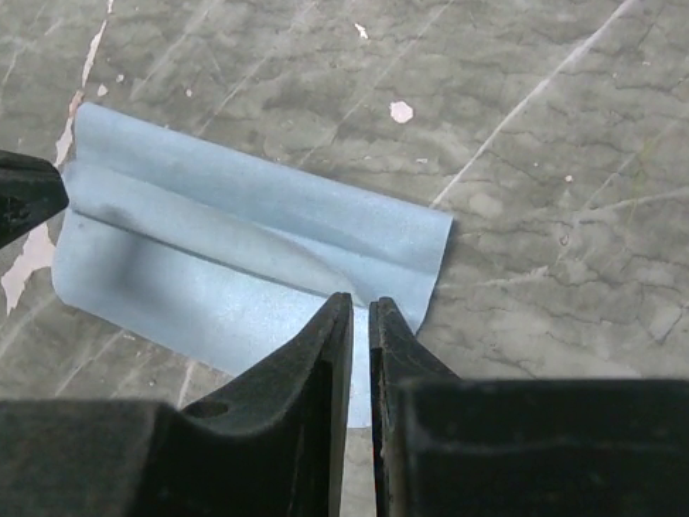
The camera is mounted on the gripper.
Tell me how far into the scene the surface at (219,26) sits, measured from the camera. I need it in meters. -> 0.192
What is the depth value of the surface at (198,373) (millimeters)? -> 198
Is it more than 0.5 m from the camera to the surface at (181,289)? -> no
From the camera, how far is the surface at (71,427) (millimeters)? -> 36
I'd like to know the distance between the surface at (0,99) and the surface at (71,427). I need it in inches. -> 9.0
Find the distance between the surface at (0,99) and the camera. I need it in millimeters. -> 219
